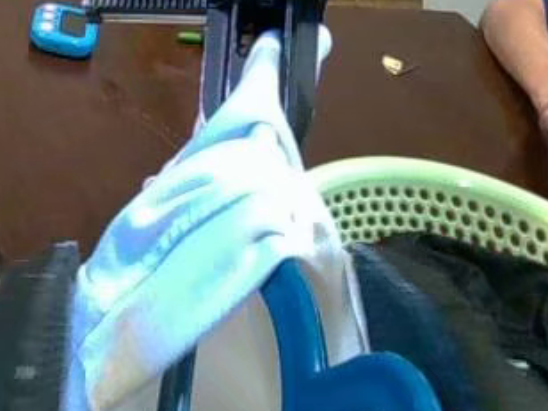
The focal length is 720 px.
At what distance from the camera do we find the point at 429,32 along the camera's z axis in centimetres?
90.0

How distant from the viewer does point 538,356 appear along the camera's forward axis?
483 millimetres

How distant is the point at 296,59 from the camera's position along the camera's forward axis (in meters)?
0.220

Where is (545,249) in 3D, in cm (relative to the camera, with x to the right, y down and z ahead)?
(18.3, 2.9, 53.1)

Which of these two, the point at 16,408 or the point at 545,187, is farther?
the point at 545,187

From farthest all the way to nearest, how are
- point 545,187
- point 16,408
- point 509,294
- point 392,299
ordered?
point 545,187 > point 509,294 > point 392,299 > point 16,408

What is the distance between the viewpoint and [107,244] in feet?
0.357

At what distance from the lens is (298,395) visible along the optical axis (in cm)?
9.1

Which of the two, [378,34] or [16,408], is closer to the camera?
[16,408]

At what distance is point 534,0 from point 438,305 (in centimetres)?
89.9

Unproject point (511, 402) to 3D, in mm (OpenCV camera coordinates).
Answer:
(23, 19, 76)

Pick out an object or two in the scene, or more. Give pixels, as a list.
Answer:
- hanger (299, 410)

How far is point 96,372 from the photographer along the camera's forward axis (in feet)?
0.323

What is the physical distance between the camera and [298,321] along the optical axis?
9.4 cm

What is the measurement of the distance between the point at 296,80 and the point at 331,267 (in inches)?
5.11

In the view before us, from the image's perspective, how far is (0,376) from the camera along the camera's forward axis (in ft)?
0.231

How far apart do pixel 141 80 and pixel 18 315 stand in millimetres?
616

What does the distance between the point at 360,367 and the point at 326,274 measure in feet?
0.068
